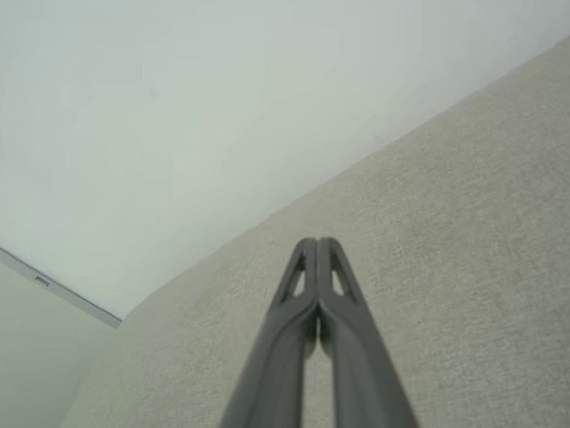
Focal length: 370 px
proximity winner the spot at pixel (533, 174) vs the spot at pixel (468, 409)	The spot at pixel (468, 409)
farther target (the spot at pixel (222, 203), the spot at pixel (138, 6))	The spot at pixel (222, 203)
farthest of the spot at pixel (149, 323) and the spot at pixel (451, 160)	The spot at pixel (149, 323)
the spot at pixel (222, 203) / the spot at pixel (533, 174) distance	62.1 centimeters
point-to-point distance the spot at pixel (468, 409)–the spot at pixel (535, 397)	3.4 centimeters
